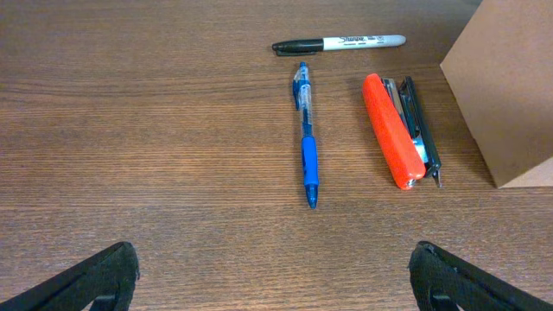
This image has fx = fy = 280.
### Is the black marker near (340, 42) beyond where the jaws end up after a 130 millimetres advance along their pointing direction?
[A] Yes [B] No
A

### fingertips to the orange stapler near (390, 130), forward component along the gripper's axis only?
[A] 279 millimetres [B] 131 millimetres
B

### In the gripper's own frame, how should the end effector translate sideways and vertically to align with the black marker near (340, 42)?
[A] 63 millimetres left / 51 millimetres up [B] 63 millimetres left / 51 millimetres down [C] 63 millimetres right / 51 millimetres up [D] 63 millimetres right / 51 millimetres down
C

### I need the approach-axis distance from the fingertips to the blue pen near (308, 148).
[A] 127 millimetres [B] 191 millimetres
A

